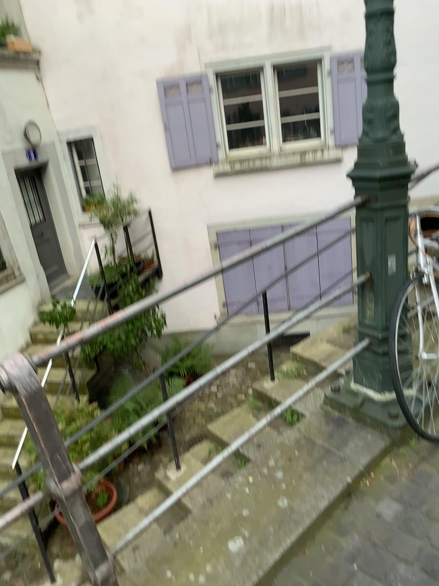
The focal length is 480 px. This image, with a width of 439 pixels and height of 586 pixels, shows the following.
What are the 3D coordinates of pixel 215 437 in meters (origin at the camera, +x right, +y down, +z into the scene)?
(-0.04, 1.18, 3.92)

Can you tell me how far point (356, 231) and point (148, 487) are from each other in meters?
2.79

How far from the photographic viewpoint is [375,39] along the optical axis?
1.68 metres

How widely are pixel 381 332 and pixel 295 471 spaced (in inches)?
26.1

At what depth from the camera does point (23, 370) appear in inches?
41.8

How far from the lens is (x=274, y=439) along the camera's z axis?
2086 mm

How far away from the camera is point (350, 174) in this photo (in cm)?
184

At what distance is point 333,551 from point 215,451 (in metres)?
2.26

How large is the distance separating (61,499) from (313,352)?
3516 mm

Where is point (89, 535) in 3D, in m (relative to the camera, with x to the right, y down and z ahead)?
(-0.34, 0.64, 1.26)

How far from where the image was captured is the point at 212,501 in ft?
6.02

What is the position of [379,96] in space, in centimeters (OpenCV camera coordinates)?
(57, -70, 174)

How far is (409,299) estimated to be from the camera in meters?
2.05

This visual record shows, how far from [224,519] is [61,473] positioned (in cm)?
82

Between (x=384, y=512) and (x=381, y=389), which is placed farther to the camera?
(x=381, y=389)

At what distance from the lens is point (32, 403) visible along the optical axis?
1.09m

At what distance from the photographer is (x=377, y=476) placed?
6.15 feet

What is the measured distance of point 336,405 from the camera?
2145 millimetres

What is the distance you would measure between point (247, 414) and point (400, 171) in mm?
2680
